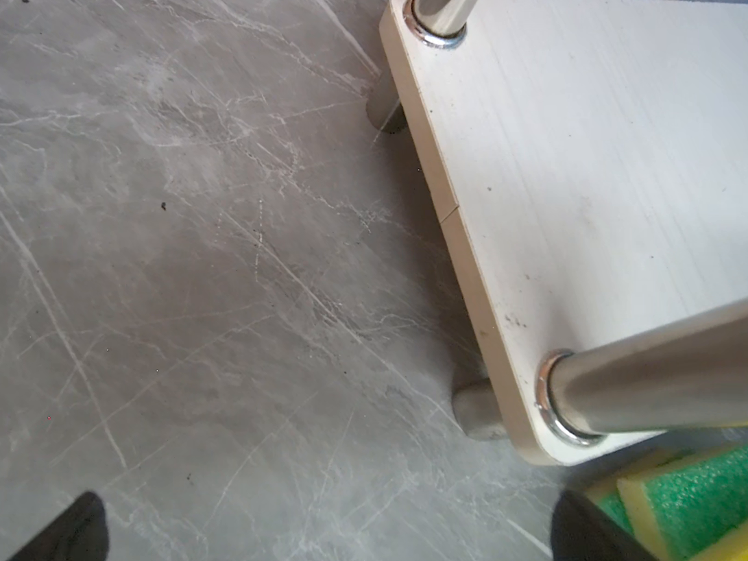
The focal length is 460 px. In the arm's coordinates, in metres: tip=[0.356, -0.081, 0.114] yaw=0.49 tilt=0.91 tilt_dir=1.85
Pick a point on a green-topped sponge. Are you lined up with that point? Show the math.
Green-topped sponge: at (688, 500)
Spot straight below the gripper: (260, 503)
Offset right in the picture ≈ 0.166 m
Offset up in the picture ≈ -0.001 m
Picture right, in the arm's axes = (cos(yaw), sin(yaw)) = (cos(0.49), sin(0.49)) = (0.882, 0.471)
Picture up, in the arm's axes = (-sin(yaw), cos(yaw)) = (-0.471, 0.882)
Move = offset right × picture right + offset up × picture up = 0.166 × (0.882, 0.471) + (-0.001) × (-0.471, 0.882) = (0.147, 0.077) m
New position = tip + move = (0.356, -0.081) + (0.147, 0.077) = (0.503, -0.004) m
Length of the move = √(0.147² + 0.077²) = 0.166 m
Lined up (within 0.02 m)? 0.166 ≥ 0.02, so no
